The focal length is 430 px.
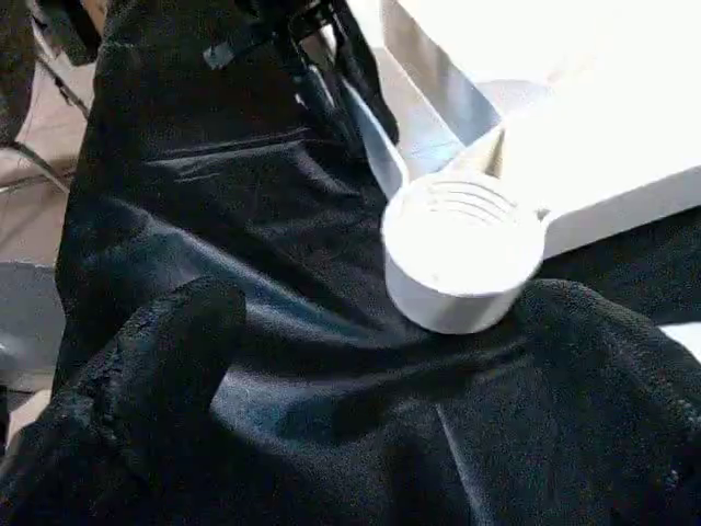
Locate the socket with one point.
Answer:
[460, 246]

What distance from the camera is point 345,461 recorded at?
0.151 meters

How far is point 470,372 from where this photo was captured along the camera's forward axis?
16.7 centimetres

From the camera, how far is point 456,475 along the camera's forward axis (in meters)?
0.147

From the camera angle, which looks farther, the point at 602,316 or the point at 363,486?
the point at 363,486

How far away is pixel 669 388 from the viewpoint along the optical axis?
6.1 cm

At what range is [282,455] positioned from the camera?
0.153m

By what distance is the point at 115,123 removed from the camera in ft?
0.865

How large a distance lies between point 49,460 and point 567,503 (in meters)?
0.149

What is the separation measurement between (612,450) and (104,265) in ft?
0.683

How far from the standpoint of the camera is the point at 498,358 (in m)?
0.170

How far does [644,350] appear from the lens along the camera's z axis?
6.7 centimetres

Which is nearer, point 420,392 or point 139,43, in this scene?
point 420,392

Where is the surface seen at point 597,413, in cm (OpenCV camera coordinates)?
(4.2, 2.5, 7.3)

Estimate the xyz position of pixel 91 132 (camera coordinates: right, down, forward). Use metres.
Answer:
(-0.156, -0.082, 0.261)

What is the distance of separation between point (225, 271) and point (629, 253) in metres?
0.181

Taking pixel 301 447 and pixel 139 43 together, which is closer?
pixel 301 447
